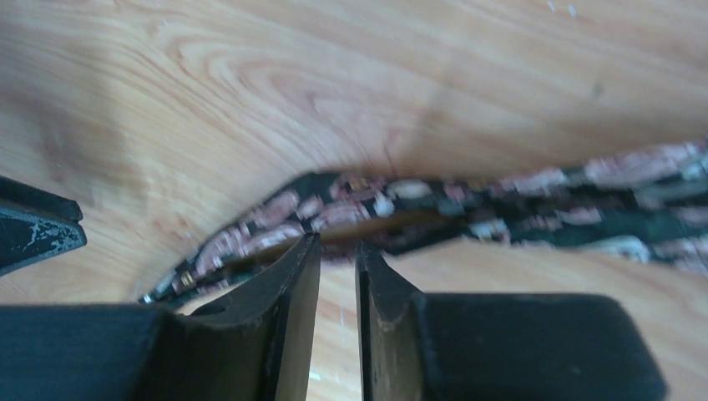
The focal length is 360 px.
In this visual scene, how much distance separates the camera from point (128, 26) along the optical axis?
6.93 inches

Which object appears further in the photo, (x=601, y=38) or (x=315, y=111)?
(x=315, y=111)

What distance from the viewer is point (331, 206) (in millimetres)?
155

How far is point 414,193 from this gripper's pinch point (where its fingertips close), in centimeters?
4.1

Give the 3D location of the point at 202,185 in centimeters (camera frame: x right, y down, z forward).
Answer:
(-8.2, -0.7, 19.8)

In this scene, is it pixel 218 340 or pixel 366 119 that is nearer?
pixel 218 340

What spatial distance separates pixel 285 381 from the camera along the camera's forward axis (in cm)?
8.1

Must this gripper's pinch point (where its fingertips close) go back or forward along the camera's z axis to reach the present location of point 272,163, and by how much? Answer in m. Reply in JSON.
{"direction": "forward", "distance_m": 0.034}

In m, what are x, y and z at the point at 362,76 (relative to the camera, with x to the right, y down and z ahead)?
(0.006, -0.054, 0.159)

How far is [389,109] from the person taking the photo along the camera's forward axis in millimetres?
161

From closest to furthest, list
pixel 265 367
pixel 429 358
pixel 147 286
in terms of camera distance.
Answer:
pixel 429 358
pixel 265 367
pixel 147 286

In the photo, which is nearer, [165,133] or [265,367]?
[265,367]

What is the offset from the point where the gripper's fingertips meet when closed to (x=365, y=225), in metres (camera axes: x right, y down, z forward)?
(0.013, -0.005, 0.022)

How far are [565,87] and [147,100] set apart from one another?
0.652 ft

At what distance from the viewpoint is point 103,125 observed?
20.0 cm

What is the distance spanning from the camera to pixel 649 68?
133 mm

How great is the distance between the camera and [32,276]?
10.28 inches

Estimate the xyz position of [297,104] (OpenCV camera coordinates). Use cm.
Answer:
(-2.5, -4.4, 17.0)

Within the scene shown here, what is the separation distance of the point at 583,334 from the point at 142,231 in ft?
0.792

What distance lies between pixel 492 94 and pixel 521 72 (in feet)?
0.044

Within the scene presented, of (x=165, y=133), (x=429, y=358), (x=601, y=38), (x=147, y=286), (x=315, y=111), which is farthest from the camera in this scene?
(x=147, y=286)

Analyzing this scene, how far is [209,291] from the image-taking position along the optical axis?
0.591ft

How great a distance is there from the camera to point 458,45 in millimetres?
145

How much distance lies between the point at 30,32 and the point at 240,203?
0.473 ft

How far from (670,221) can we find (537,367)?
0.144 meters

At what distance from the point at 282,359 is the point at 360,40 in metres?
0.129

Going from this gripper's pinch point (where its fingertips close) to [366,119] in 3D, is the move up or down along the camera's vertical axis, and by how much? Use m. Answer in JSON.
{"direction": "up", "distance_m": 0.054}
